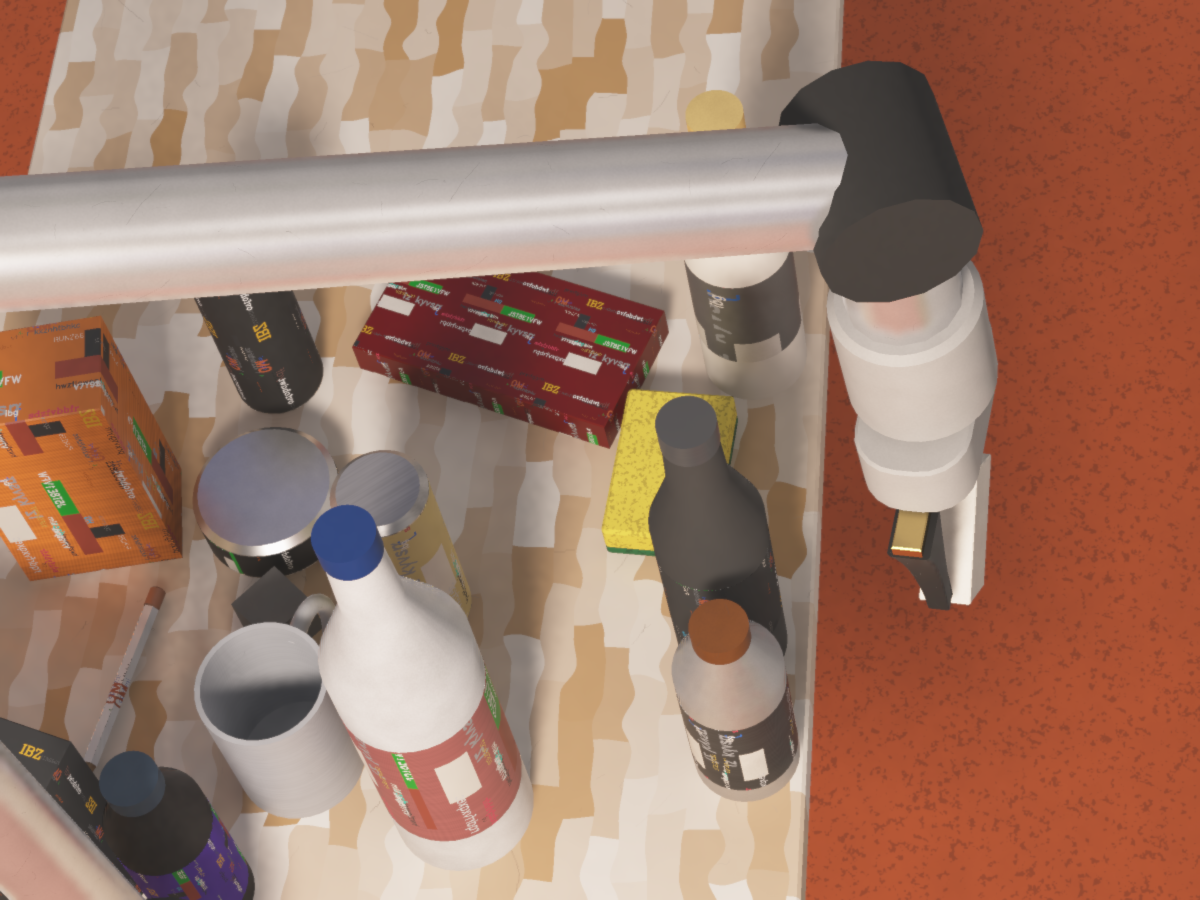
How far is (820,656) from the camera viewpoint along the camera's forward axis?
2.575m

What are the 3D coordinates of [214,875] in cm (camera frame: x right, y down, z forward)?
(-19.9, 22.0, 144.1)

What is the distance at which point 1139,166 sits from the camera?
2.807m

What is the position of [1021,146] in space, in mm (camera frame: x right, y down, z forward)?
(429, -309, 2840)

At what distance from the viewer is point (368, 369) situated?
65.34 inches

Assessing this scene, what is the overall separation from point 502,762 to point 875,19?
1.678 metres

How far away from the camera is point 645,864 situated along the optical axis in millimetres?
1475

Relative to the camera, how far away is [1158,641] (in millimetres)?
2535

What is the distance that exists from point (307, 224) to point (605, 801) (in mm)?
679

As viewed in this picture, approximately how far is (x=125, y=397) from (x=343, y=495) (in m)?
0.155

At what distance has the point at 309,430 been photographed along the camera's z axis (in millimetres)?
1647

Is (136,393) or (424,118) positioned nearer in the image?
(136,393)

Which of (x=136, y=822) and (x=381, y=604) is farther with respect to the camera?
(x=136, y=822)

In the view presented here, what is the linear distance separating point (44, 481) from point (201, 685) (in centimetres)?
15.7

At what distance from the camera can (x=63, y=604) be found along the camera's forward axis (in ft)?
5.278

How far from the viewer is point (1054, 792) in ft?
8.118
